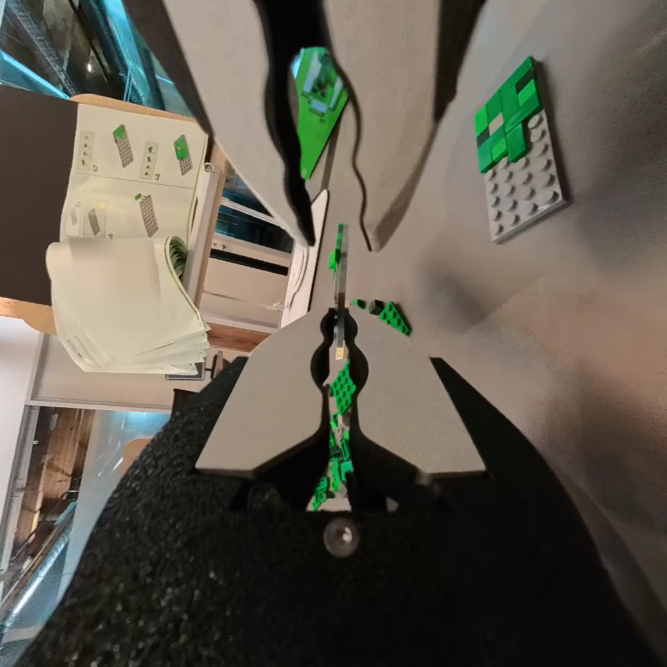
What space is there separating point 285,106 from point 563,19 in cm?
13.6

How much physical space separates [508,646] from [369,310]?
20.6 cm

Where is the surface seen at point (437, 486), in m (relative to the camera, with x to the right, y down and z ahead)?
(0.022, 0.032, 0.061)

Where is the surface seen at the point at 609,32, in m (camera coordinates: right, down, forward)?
(0.105, -0.115, 0.109)

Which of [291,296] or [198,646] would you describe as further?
[291,296]

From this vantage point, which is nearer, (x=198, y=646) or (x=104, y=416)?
(x=198, y=646)

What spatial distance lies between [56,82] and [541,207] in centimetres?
513.4

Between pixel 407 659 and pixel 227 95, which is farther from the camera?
pixel 227 95

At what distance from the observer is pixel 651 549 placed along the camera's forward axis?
0.08 m

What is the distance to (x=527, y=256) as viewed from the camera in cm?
12.6

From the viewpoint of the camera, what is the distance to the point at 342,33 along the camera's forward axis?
7.3cm

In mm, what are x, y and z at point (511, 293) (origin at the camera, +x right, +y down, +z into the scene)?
(79, -18, 130)

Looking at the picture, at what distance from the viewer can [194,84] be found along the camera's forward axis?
9.0 centimetres

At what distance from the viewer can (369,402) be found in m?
0.08

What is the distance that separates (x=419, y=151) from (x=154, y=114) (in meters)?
0.51

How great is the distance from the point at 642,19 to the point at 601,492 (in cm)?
16.0

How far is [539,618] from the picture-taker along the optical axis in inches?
1.63

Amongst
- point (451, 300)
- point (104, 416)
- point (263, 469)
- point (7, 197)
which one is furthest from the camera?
point (104, 416)

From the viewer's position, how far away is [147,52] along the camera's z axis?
14.100 feet

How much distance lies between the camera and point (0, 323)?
9.697 feet

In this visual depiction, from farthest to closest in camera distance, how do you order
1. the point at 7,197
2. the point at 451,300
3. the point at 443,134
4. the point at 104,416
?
the point at 104,416 → the point at 7,197 → the point at 443,134 → the point at 451,300

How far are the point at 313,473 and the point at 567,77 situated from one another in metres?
0.18

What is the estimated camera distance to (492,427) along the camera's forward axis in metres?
0.07
